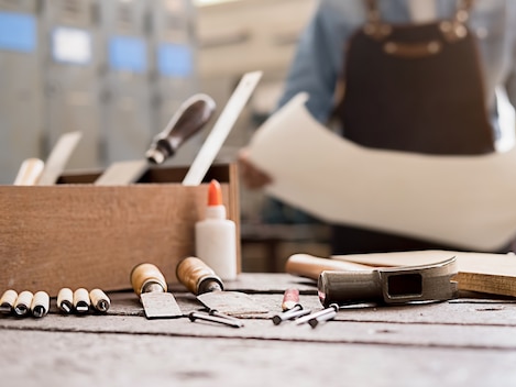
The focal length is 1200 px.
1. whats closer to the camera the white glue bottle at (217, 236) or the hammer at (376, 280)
That's the hammer.
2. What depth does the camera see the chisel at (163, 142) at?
Maybe 4.9 feet.
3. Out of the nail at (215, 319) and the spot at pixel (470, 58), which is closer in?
The nail at (215, 319), I think.
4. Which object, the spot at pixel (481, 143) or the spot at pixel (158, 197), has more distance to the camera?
That's the spot at pixel (481, 143).
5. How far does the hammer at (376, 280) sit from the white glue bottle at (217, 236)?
Estimated: 1.1 feet.
